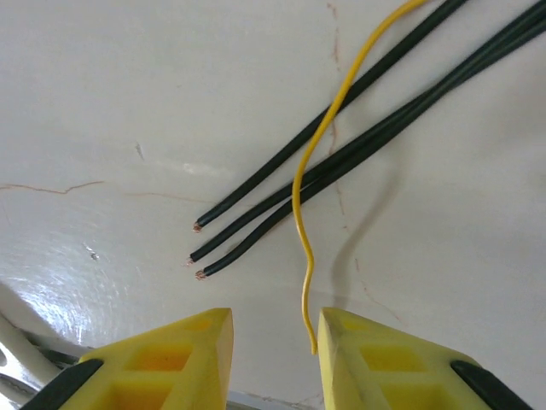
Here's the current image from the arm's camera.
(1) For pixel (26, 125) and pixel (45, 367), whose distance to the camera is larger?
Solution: Pixel (45, 367).
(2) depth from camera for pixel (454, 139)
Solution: 86 mm.
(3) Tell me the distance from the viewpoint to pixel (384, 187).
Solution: 95 mm.
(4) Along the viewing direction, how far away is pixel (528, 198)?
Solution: 89 mm.
